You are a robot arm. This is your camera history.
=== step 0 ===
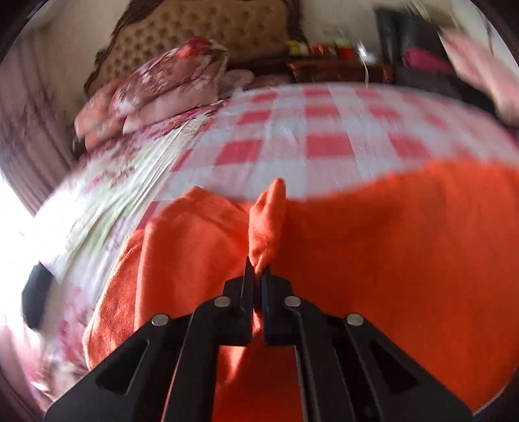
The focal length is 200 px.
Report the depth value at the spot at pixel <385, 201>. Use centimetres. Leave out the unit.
14.2
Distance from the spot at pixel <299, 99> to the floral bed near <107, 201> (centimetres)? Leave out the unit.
61.1
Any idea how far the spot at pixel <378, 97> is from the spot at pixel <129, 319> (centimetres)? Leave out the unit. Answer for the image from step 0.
51.8
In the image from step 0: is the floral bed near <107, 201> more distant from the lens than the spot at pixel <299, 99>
Yes
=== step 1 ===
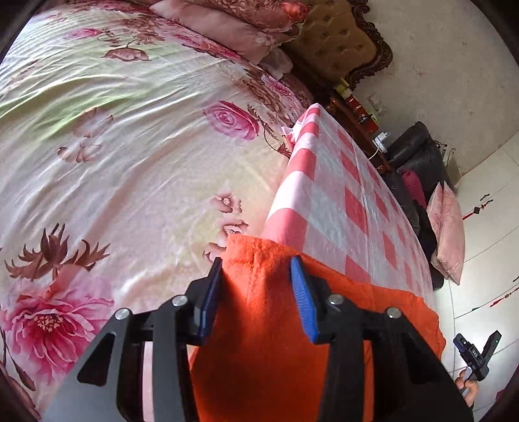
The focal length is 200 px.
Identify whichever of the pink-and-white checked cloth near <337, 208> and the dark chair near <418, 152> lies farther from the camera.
dark chair
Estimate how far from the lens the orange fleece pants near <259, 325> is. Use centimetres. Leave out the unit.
9.0
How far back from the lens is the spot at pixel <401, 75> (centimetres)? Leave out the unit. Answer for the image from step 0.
60.1
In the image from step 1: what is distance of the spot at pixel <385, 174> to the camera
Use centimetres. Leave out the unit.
103.5
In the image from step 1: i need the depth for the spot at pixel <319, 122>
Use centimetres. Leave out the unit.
32.6
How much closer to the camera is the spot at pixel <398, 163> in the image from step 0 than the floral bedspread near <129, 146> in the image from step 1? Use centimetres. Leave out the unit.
3.6
